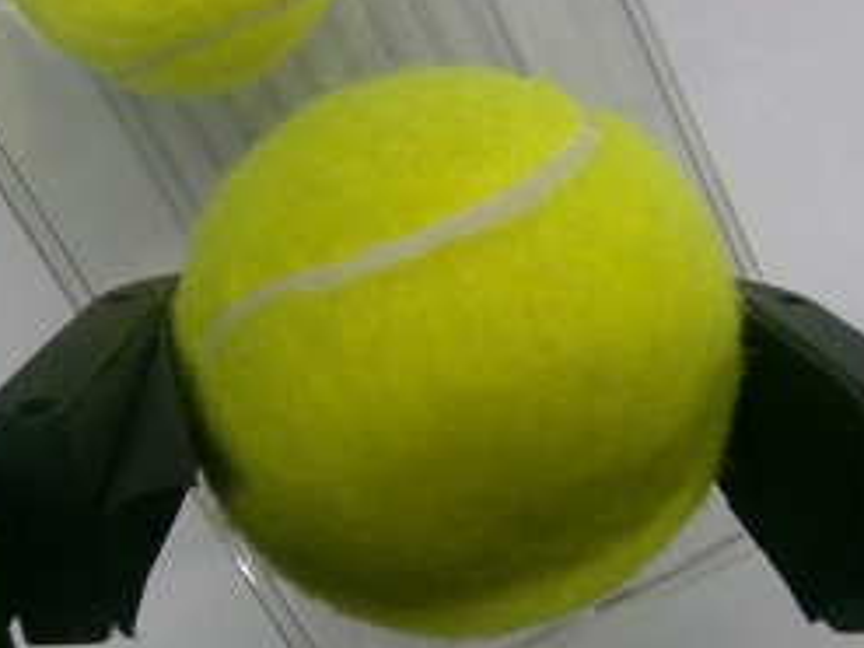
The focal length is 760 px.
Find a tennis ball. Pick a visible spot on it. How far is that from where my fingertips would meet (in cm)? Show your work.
Where the fingertips would meet: at (446, 342), depth ≈ 10.8 cm
Tennis ball: at (183, 22), depth ≈ 13.2 cm
Forward = object depth - fingertip depth = 13.2 - 10.8 = 2.4 cm
Right of the fingertips ≈ -4.5 cm
Down from the fingertips ≈ -5.7 cm
Total distance = √(forward² + right² + down²) = √(2.4² + (-4.5)² + (-5.7)²) = 7.6 cm
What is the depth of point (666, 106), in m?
0.186
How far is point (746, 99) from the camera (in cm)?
18.6
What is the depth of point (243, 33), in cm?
13.9
